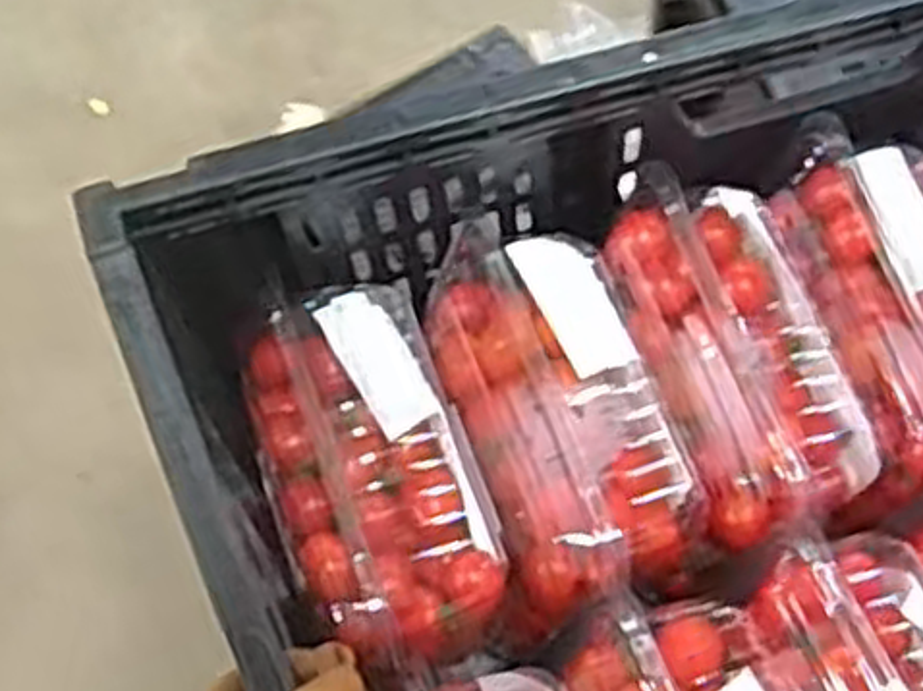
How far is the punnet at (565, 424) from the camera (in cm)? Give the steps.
Edges: (488, 217), (624, 585)
True span ~ 16.5 cm
Span in the image = sqrt((624 - 488)**2 + (585 - 217)**2) = 392 px
Focal length ~ 1320 px
Depth = focal length * true span / span in the image = 1320 * 16.5 / 392 = 55.6 cm
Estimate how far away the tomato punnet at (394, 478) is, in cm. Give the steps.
Edges: (301, 305), (440, 666)
True span ~ 15.8 cm
Span in the image = sqrt((440 - 301)**2 + (666 - 305)**2) = 387 px
Depth = focal length * true span / span in the image = 1320 * 15.8 / 387 = 53.9 cm
